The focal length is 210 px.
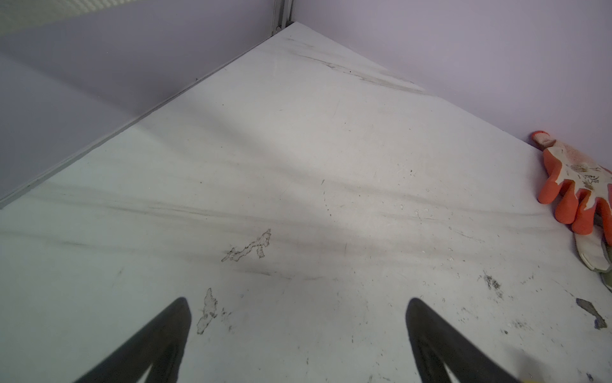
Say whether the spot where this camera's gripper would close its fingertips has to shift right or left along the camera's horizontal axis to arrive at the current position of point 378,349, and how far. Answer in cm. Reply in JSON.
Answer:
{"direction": "right", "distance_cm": 6.3}

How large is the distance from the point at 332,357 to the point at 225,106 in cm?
27.1

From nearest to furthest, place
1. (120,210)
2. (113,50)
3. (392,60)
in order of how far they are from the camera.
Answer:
(120,210)
(113,50)
(392,60)

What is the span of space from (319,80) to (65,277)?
14.17 inches

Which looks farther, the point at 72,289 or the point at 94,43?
the point at 94,43

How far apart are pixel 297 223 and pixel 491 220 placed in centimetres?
25.3

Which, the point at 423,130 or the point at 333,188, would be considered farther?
the point at 423,130

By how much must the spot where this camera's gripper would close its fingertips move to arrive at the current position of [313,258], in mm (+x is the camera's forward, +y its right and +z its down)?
(104, 13, 9)

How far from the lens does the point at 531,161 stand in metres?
0.37

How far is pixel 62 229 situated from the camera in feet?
0.55

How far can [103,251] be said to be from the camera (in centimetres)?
16.6

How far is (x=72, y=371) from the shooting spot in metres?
0.13

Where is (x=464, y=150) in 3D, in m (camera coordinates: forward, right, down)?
(0.340, 0.260, -0.056)

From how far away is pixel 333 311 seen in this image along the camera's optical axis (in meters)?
0.18

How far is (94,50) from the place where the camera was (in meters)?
0.22

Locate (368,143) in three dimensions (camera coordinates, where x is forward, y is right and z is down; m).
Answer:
(0.298, 0.095, -0.059)

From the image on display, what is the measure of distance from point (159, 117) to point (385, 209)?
0.27 meters

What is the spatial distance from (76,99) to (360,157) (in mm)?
320

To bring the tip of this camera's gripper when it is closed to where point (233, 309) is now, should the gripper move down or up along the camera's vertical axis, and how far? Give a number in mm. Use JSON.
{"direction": "down", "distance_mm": 35}

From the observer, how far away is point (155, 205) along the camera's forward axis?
0.631 feet

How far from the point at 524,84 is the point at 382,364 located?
18.67 inches

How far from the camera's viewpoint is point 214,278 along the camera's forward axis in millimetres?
173

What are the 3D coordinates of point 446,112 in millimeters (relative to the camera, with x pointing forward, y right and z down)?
(389, 264, -129)

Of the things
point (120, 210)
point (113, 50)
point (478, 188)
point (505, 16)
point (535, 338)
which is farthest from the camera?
point (505, 16)

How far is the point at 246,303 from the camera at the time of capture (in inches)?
6.65

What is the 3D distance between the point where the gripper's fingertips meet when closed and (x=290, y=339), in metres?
0.09

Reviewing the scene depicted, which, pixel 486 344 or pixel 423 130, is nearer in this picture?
pixel 486 344
